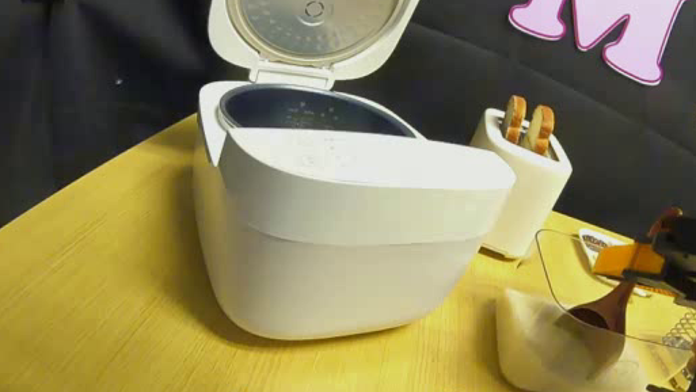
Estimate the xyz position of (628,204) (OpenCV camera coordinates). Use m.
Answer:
(0.598, 0.015, 0.785)

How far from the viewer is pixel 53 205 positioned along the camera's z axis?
410 millimetres

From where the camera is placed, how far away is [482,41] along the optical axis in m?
0.71

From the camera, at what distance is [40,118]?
0.71 m

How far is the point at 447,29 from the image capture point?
71.0 centimetres

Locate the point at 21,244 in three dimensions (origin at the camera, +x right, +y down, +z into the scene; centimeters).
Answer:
(-32.5, 5.3, 34.0)

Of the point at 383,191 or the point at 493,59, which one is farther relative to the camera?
the point at 493,59

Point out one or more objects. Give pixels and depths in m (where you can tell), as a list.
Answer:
- clear container [566,362]
- white toaster [525,186]: 0.504 m
- white rice cooker [335,240]: 0.264 m
- dark wooden spoon [600,315]

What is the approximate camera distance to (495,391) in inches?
13.53

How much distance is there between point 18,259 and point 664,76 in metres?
1.05

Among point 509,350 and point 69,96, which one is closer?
point 509,350

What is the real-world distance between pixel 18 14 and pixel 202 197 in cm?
66.2

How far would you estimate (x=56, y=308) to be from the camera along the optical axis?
29.3cm

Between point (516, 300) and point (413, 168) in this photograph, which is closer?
point (413, 168)

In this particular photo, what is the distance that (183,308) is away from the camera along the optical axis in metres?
0.34

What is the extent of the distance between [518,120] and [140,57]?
0.69 metres

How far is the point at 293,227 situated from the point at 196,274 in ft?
0.60

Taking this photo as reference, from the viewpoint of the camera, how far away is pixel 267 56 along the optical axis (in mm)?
469
